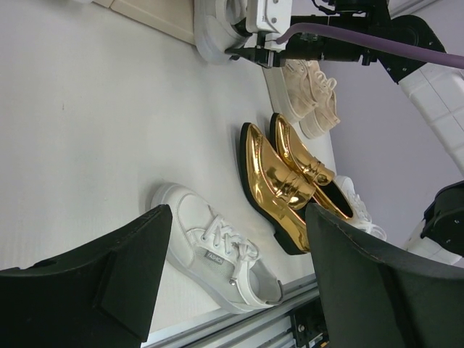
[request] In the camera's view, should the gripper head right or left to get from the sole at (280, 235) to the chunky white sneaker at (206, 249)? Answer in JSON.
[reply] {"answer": "left"}
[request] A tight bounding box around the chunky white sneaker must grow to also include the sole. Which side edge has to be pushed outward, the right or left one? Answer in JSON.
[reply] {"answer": "right"}
